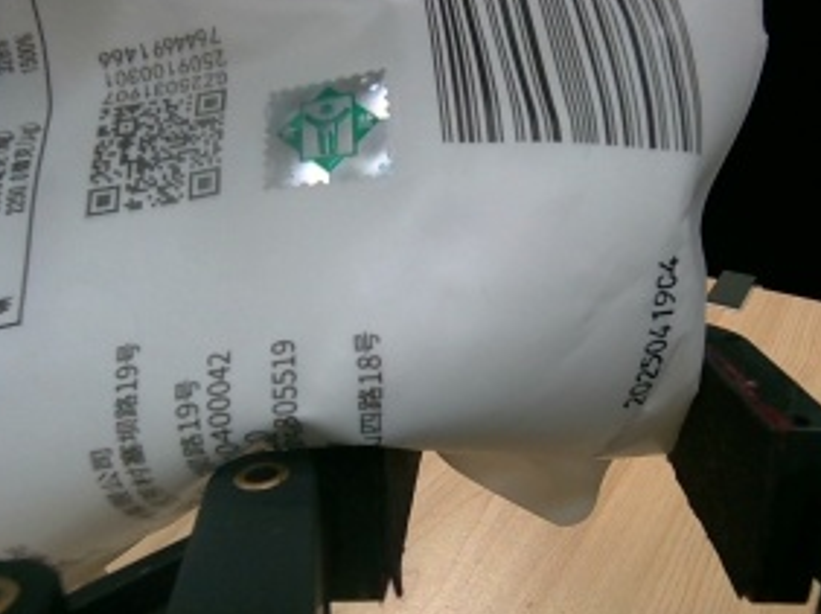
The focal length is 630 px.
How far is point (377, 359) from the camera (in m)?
0.072
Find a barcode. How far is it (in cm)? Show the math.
Pixel: (563, 59)
Endpoints: (435, 69), (694, 69)
Span in the image = 694 − 435 = 259 px
True span ≈ 3.1 cm
Depth = focal length × true span ÷ span in the image = 630 × 3.1 ÷ 259 = 7.5 cm
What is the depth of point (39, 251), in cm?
7.8
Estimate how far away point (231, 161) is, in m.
0.077
